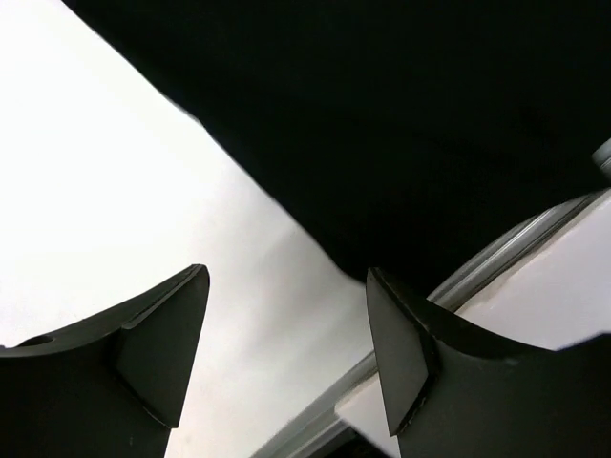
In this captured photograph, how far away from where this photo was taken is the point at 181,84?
0.620 feet

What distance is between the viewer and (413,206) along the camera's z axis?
19.9 cm

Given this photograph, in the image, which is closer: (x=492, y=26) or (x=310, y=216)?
(x=492, y=26)

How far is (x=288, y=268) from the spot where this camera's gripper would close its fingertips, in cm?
7.5

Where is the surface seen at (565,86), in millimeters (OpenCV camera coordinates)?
(121, -66, 168)

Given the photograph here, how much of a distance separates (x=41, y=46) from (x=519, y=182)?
25.3 centimetres

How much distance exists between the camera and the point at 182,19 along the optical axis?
0.581 feet

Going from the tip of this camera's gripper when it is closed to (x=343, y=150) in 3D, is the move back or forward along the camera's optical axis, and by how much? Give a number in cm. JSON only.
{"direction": "forward", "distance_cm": 4.2}

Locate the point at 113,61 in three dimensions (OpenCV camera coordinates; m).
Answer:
(-0.095, -0.087, 0.190)

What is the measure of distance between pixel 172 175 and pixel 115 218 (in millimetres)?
48

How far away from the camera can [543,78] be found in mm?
168

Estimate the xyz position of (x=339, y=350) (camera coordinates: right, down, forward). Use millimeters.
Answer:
(27, 77, 244)

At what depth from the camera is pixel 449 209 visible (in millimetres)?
197

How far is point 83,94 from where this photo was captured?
197mm

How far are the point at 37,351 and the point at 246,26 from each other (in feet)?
0.536

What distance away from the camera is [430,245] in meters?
0.208

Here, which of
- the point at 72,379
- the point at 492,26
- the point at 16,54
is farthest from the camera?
the point at 16,54

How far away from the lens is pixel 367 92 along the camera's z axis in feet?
0.586

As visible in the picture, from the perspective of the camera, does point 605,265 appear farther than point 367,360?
No

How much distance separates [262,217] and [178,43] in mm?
97

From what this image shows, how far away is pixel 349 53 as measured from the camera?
0.174 m

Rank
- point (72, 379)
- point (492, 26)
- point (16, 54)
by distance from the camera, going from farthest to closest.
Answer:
point (16, 54)
point (492, 26)
point (72, 379)

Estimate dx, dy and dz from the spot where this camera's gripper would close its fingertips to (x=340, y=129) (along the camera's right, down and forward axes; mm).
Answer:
(26, -68, 38)

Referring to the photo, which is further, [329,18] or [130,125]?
[130,125]

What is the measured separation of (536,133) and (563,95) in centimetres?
1.9

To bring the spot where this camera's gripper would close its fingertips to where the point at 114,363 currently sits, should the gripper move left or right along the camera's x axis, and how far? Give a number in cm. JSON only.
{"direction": "left", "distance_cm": 3.3}

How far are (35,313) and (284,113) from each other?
8.75 inches
